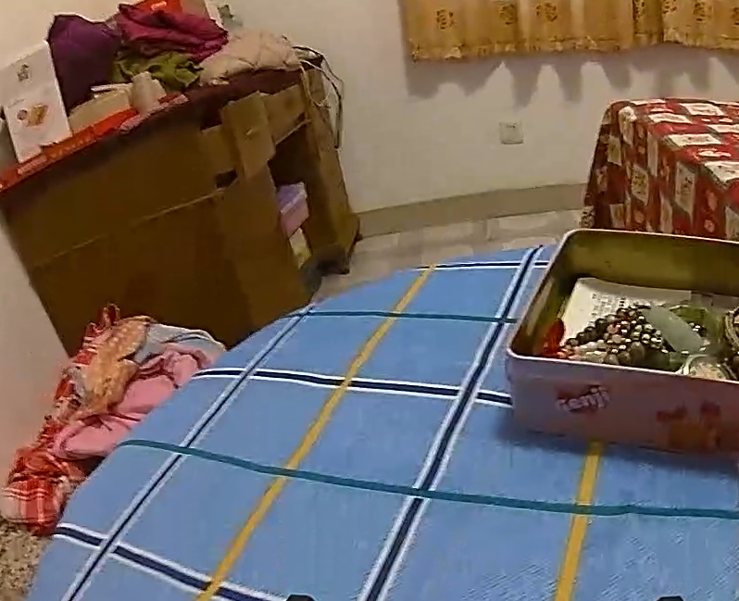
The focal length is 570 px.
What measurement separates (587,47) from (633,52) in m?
0.21

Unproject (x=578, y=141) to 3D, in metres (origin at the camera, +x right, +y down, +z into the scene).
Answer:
(0.780, -0.668, 2.109)

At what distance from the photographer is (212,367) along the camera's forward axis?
418 millimetres

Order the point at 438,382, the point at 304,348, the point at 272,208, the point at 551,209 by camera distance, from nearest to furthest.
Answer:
the point at 438,382, the point at 304,348, the point at 272,208, the point at 551,209

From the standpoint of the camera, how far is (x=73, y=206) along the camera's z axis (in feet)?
3.86

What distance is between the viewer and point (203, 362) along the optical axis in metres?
1.18

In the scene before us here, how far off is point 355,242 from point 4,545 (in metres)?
1.69

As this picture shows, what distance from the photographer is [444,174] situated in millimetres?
2263

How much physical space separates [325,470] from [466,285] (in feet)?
0.64

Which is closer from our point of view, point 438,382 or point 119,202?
point 438,382

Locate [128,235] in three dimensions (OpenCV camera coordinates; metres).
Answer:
(-0.539, -0.171, 1.201)

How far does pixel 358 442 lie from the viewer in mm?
307

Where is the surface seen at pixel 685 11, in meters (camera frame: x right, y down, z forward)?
(1.044, -1.157, 1.685)

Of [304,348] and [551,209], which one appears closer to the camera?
[304,348]

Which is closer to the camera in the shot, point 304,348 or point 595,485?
point 595,485

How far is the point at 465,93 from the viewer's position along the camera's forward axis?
209.5 centimetres

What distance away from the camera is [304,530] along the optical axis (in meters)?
0.26

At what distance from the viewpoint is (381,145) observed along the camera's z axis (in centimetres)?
223.8

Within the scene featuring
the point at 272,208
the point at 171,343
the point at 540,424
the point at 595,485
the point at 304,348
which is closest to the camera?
the point at 595,485

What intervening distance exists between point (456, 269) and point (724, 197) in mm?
443

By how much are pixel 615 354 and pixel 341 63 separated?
205.4 centimetres

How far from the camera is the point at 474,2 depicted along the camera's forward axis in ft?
6.12

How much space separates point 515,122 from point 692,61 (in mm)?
754
